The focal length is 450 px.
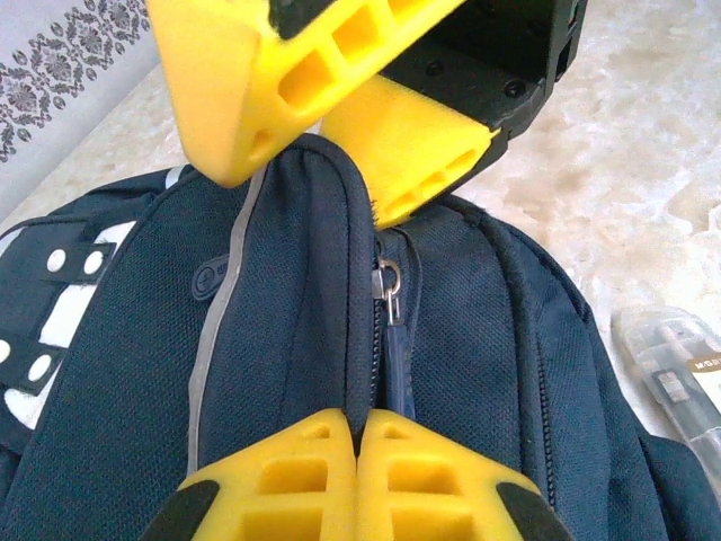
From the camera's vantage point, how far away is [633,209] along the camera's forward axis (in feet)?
1.00

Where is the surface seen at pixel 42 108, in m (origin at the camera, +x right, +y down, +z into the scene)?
(-0.362, -0.192, 0.510)

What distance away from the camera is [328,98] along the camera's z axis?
3.35 inches

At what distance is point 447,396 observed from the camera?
104mm

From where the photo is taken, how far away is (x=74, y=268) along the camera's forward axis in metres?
0.23

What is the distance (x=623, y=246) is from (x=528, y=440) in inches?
9.66

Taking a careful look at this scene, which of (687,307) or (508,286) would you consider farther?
(687,307)

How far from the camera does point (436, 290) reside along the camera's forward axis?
11.5cm

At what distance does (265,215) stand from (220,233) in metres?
0.03

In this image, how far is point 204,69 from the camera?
7.7cm

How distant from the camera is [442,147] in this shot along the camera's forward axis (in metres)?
0.13

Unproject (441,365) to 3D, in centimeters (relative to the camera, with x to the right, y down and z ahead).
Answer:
(2.1, 2.2, 10.6)

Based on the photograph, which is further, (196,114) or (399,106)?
(399,106)

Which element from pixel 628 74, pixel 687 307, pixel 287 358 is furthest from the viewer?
pixel 628 74

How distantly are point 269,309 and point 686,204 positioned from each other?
1.023 ft

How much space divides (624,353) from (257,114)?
0.832 ft

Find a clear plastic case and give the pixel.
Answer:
(676, 373)

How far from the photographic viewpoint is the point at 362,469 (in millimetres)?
68
